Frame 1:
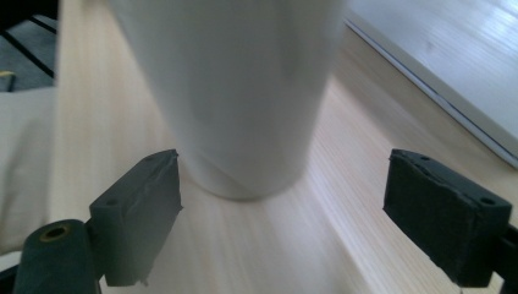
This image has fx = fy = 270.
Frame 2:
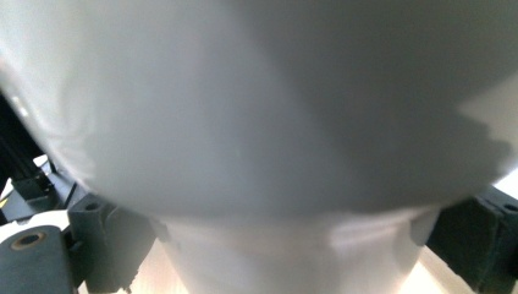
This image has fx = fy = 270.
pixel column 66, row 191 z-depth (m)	1.39
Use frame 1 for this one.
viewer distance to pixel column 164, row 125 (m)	0.20
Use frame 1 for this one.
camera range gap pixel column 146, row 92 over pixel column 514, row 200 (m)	0.06
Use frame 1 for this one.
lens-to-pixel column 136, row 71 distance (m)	0.24
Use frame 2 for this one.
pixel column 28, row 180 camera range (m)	1.27
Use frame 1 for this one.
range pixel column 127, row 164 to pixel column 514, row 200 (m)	0.24
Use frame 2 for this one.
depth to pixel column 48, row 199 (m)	1.33
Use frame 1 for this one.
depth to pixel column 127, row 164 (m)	0.18
